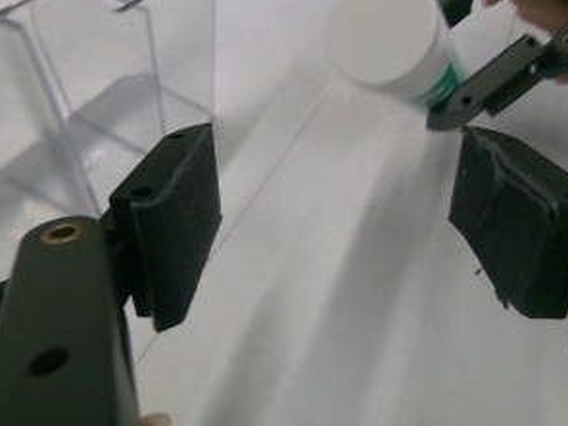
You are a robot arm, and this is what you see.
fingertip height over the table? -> 0.078 m.
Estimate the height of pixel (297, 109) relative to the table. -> 0.000 m.
